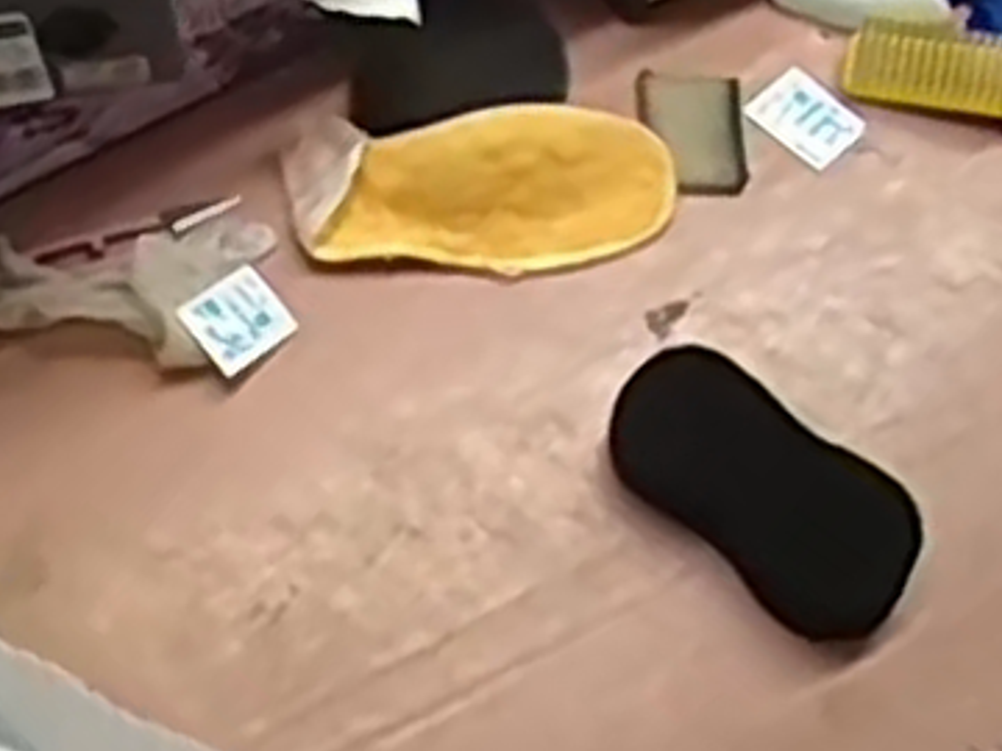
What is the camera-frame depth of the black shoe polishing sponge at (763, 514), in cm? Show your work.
Edge pixels: (620, 390), (902, 597)
True size across the view ≈ 14.0 cm
Size in the image = √((902 - 620)² + (597 - 390)²) = 350 px
Focal length ≈ 1750 px
Depth = focal length × true size / size in the image = 1750 × 14.0 / 350 = 70.0 cm
